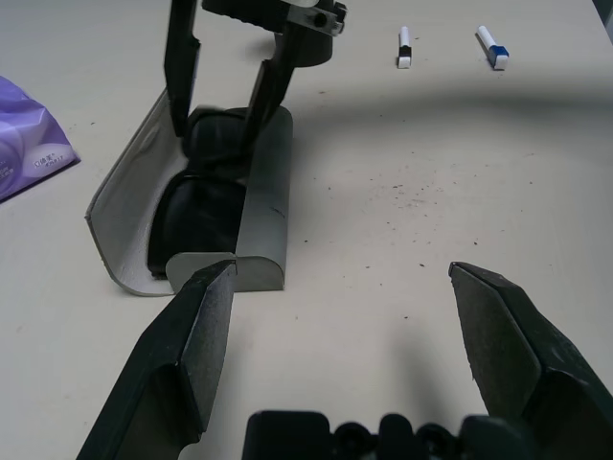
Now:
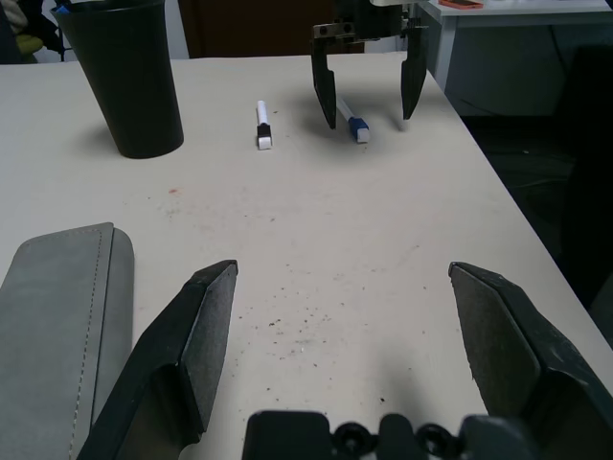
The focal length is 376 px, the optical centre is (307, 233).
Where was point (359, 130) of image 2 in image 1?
[498, 57]
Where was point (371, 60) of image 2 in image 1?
out of view
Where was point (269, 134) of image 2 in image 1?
[410, 55]
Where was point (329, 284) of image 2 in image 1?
[447, 170]
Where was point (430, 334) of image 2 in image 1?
[528, 214]
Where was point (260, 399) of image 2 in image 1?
[382, 229]
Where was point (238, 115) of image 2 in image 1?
[382, 38]
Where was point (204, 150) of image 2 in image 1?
[349, 65]
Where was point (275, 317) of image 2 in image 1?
[399, 184]
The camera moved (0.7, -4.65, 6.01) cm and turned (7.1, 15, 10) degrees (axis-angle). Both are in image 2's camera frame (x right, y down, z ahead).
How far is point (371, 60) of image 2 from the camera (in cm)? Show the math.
Same point in image 1: out of view, so can't triangulate
Depth by eye ≈ 54.8 cm
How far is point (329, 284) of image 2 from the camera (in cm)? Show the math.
Same point in image 1: (447, 170)
Lens distortion: small
Corrected for the turn = (447, 170) rotated by (-7.1, -15, -10) degrees = (334, 206)
Shift in y = 206 - 284 = -78 px
Pixels from centre = 206 - 233 = -27 px
Depth = (focal length · move down - pixels from centre · move ahead) / shift = (376 · (-4.65) - (-27) · 6.01) / (-78) = (-1748.4 - (-162.27)) / (-78) = -1586.13 / (-78) = 20.3 cm
